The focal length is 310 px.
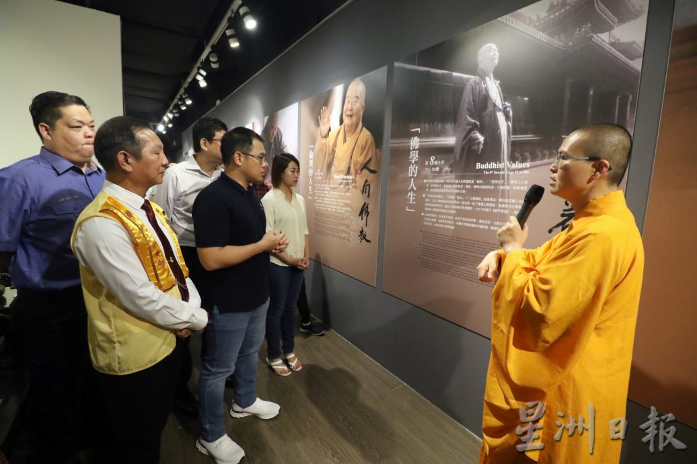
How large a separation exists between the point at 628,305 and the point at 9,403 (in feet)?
9.78

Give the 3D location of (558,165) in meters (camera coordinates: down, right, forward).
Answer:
(-0.21, 0.68, 1.00)

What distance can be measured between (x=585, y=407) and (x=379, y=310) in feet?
5.67

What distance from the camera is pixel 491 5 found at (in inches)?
65.3

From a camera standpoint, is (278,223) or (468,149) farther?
(278,223)

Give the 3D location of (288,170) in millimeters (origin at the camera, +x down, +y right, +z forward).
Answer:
(-482, -472, 2428)

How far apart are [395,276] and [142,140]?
1.82 meters

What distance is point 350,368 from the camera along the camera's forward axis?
2598 mm

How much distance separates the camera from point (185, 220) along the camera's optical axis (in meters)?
2.21

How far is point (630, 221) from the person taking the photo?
913 mm

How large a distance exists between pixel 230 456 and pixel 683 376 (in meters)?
2.05

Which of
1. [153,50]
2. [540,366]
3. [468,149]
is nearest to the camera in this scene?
[540,366]

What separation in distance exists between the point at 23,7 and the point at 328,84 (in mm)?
2510

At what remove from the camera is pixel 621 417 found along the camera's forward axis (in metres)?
0.95

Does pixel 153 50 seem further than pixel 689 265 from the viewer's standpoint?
Yes

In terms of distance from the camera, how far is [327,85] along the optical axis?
3098 millimetres

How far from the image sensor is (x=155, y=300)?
1.04 meters

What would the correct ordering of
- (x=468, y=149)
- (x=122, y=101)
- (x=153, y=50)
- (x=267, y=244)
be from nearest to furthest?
(x=267, y=244), (x=468, y=149), (x=122, y=101), (x=153, y=50)

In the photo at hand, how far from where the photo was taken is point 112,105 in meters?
2.89

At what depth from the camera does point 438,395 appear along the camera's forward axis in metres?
2.10

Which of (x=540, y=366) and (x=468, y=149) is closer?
(x=540, y=366)

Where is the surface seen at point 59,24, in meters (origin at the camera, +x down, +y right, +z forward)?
(-1.75, -2.44, 2.62)

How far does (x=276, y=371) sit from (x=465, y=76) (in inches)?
98.3
